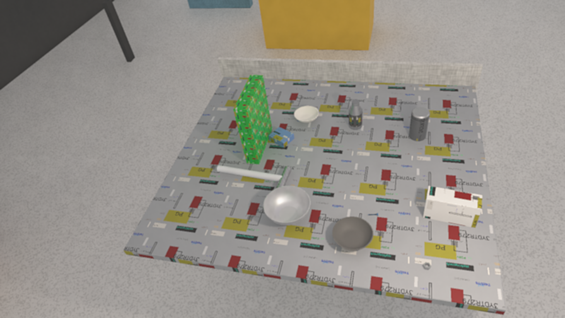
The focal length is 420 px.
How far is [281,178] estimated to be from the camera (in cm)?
152.8

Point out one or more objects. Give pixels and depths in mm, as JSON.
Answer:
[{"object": "bottle", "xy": [355, 115], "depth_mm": 1660}, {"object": "hammer", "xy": [258, 174], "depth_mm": 1562}, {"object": "box", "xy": [281, 137], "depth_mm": 1691}]

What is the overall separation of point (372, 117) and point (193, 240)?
0.883 metres

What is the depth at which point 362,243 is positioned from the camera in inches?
51.84

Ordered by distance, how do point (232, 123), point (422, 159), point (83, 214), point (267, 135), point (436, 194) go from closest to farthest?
point (436, 194)
point (422, 159)
point (267, 135)
point (232, 123)
point (83, 214)

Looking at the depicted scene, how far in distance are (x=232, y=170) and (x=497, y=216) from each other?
1425 mm

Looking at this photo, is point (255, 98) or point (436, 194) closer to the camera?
point (436, 194)

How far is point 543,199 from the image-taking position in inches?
85.89

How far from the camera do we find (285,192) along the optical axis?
146.7 centimetres

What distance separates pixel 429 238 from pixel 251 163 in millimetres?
710

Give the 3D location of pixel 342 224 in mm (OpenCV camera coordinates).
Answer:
(194, 213, 1360)

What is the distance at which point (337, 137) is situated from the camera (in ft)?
5.557

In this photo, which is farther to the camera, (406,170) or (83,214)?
(83,214)

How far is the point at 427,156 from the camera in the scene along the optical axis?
5.118ft

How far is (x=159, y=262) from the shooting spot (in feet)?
7.159

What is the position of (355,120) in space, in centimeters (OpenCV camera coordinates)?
(29.5, -15.6, 167.5)

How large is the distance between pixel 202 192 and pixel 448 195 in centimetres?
85.7

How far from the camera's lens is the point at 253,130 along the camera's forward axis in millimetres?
1535
